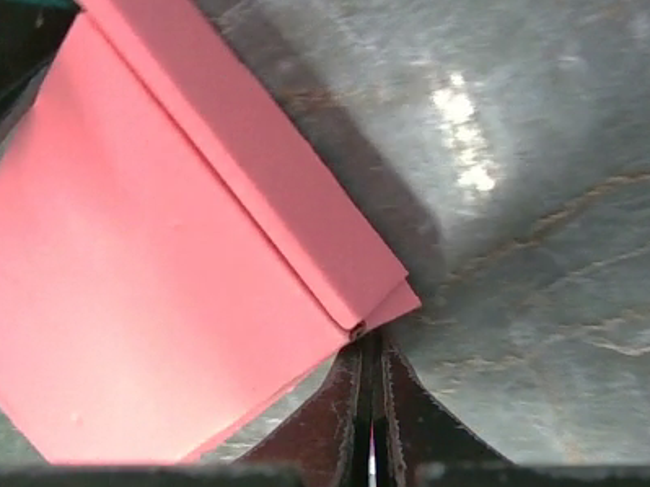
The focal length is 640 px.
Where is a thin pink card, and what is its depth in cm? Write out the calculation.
Pixel: (163, 258)
Edge pixels: (24, 120), (263, 408)
Span in the image = √((263 − 24)² + (408 − 120)²) = 374 px
Physical span ≈ 8.0 cm
Depth = focal length × physical span / span in the image = 640 × 8.0 / 374 = 13.7 cm
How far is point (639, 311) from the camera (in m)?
0.123
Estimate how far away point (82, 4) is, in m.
0.117
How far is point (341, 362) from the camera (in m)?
0.124
